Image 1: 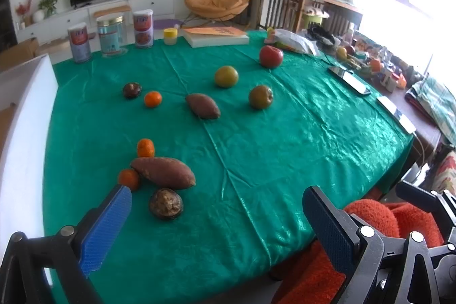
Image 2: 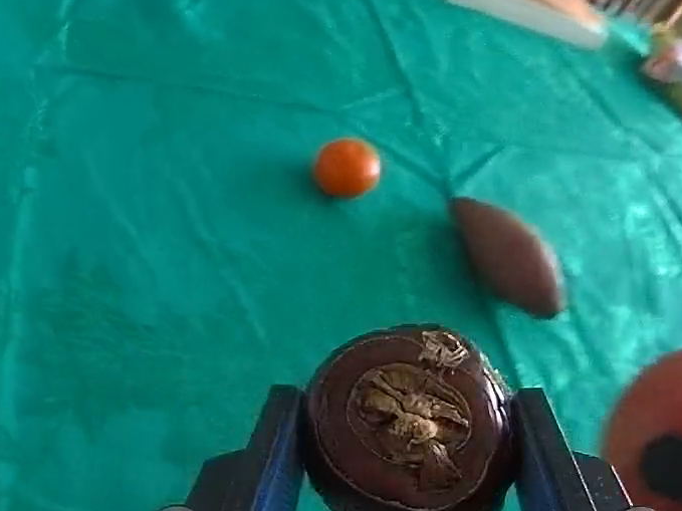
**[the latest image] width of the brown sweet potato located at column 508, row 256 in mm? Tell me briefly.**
Close to 42 millimetres.

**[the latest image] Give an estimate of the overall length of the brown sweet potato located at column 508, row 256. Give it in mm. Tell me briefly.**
87 millimetres.

